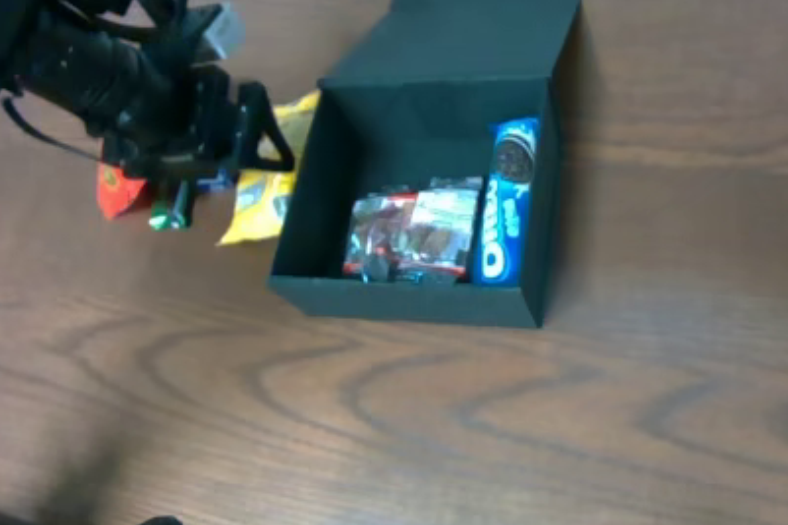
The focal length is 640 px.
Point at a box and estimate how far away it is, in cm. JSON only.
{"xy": [447, 71], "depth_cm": 51.4}
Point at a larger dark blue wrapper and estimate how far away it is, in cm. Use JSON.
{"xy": [504, 223], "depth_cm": 49.0}
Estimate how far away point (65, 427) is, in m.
0.569
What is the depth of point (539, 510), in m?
0.454
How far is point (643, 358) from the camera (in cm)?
47.5
